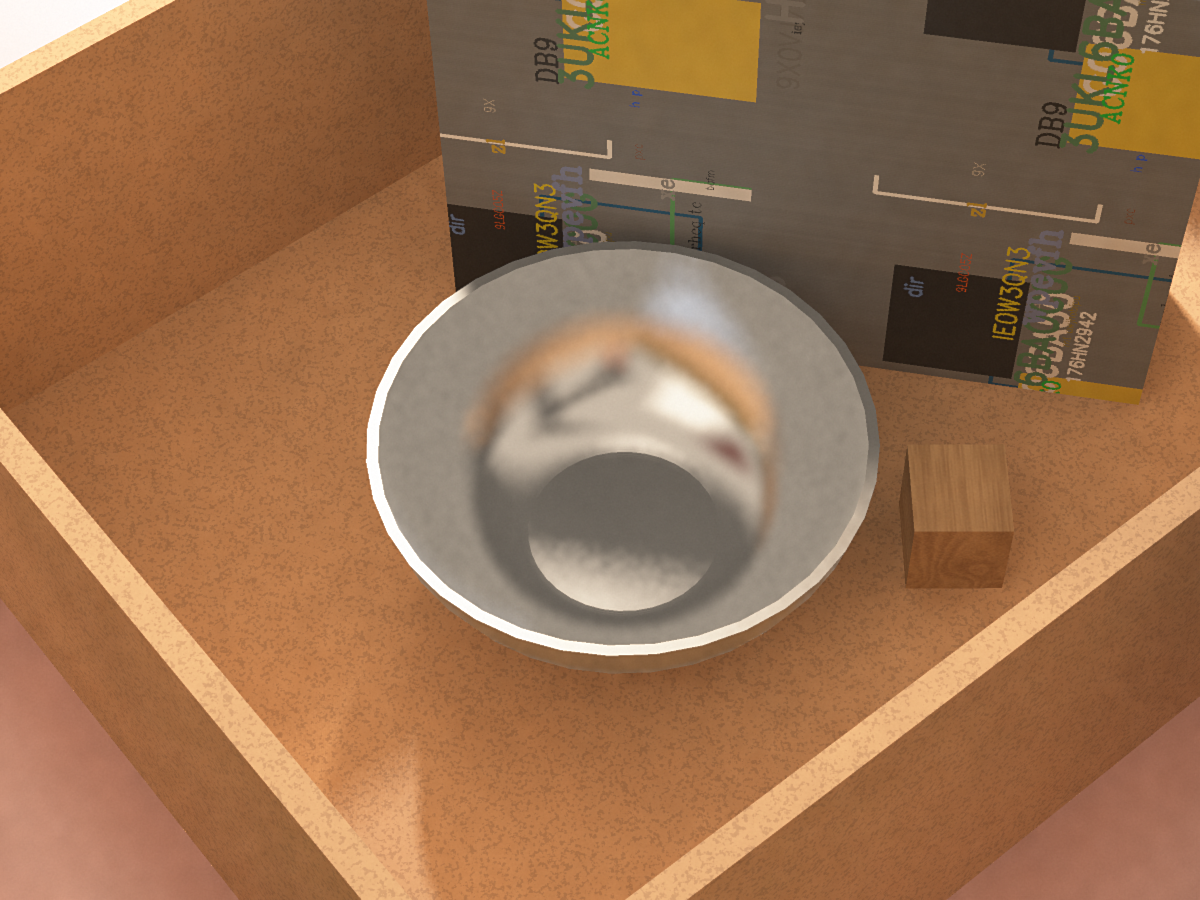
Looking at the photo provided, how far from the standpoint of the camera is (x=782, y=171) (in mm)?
673

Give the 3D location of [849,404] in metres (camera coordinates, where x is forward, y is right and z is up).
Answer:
(0.674, 0.069, 0.013)

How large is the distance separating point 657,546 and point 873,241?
0.105 metres

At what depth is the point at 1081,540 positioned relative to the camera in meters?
0.697

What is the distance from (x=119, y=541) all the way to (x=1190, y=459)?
0.311 metres

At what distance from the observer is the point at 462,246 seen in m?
0.725

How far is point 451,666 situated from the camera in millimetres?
676

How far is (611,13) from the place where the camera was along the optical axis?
0.637 metres

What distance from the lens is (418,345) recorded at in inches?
26.85

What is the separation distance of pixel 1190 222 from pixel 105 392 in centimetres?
33.9

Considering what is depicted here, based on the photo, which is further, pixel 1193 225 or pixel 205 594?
pixel 1193 225

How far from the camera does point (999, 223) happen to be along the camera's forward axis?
26.49 inches

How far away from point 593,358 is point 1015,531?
13.2cm

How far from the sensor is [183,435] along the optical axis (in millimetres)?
724

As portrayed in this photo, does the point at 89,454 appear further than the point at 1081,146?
Yes

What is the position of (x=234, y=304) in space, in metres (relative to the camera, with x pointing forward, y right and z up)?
(0.753, -0.113, 0.045)

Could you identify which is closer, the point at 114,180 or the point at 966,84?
the point at 966,84
